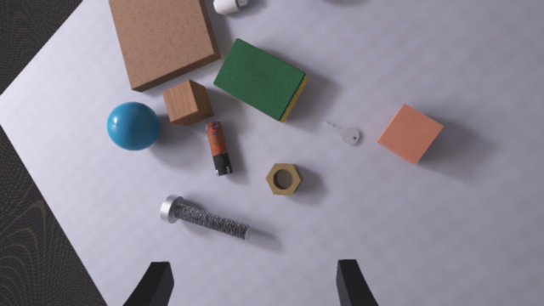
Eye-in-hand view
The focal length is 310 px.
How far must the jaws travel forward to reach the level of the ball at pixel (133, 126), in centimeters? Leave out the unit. 26.9
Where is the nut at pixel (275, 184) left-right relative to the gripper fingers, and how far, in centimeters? right: 1.1
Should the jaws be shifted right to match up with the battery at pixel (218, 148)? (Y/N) N
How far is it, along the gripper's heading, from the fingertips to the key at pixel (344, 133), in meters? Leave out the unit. 0.254
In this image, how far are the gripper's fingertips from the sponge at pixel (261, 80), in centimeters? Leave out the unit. 28.5
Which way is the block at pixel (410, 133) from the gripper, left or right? right
